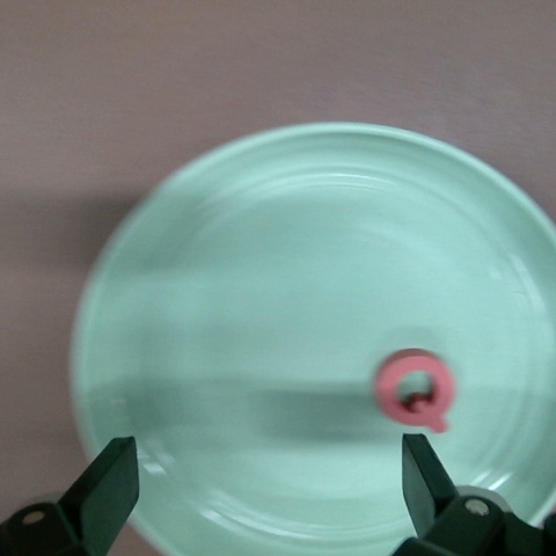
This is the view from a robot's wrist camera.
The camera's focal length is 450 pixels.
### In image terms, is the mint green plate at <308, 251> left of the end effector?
nope

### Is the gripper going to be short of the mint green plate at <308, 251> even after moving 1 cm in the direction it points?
yep

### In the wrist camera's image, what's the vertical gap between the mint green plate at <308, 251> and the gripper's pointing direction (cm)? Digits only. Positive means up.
+6.8

